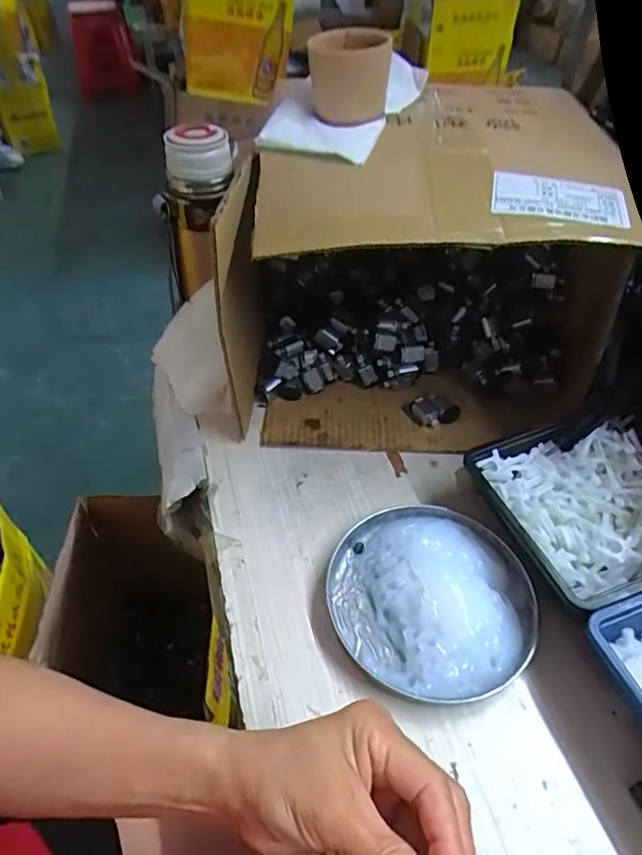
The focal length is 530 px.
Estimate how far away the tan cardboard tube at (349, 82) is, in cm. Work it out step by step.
Endpoints: (349, 27), (349, 126)
Real size ≈ 7.9 cm
Size in the image = 126 - 27 = 99 px
Depth = focal length × real size / size in the image = 530 × 7.9 / 99 = 42.3 cm
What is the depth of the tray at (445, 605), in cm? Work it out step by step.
Endpoints: (326, 605), (537, 605)
Real size ≈ 15.1 cm
Size in the image = 537 - 326 = 211 px
Depth = focal length × real size / size in the image = 530 × 15.1 / 211 = 37.9 cm
